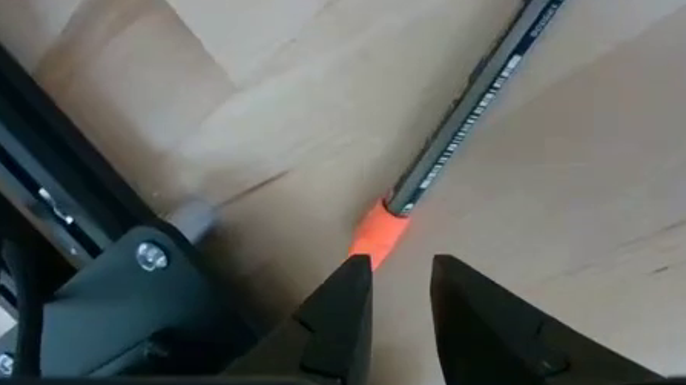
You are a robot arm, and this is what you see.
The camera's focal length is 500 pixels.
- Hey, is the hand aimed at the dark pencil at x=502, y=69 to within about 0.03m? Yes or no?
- no
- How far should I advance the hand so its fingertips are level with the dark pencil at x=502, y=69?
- 0.025m from the fingertips.
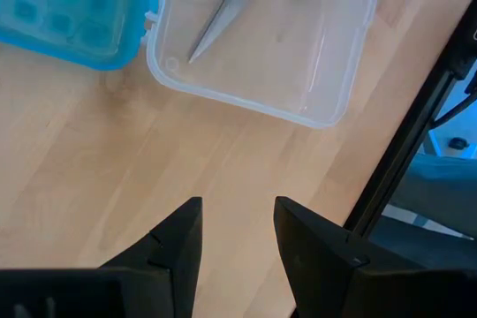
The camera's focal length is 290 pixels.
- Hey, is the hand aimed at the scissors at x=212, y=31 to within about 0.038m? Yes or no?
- no
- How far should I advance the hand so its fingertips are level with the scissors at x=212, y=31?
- 0.116m from the fingertips.
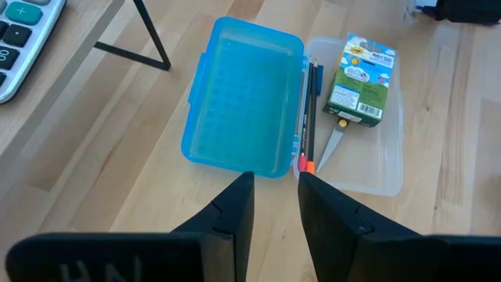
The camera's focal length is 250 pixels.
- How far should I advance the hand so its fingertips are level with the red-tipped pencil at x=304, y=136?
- 0.229m from the fingertips.
